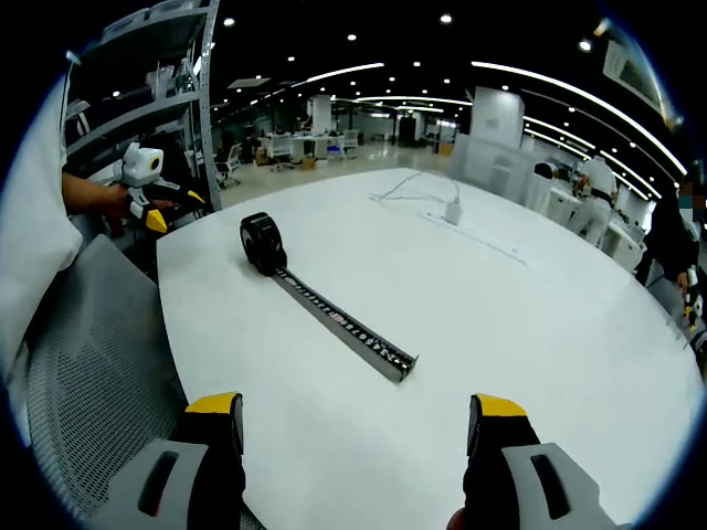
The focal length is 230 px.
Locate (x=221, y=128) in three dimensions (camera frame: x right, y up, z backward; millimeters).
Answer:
(-3054, 3481, -3846)

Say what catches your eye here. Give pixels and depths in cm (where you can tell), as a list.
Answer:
- grey mesh chair (88, 374)
- tape measure (263, 240): 31.7 cm

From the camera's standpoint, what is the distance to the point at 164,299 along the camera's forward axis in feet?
0.942

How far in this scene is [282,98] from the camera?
413.9 centimetres

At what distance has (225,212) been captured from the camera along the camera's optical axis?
0.580 meters

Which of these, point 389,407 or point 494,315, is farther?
point 494,315

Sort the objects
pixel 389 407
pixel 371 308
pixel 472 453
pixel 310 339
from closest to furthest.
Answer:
pixel 472 453, pixel 389 407, pixel 310 339, pixel 371 308

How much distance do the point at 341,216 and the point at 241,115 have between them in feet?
18.798

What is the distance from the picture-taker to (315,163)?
388.9 cm

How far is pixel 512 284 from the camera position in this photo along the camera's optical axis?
1.068ft

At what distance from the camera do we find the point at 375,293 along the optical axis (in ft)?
0.990

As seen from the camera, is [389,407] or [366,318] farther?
[366,318]

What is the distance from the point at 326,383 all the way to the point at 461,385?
5.22 inches

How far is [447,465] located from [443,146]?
5.690 metres

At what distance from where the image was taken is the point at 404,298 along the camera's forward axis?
0.297 m

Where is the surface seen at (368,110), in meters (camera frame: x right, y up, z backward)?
(0.310, 4.111, -4.561)

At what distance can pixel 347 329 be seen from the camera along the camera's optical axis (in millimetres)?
252

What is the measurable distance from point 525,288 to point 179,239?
0.747 metres
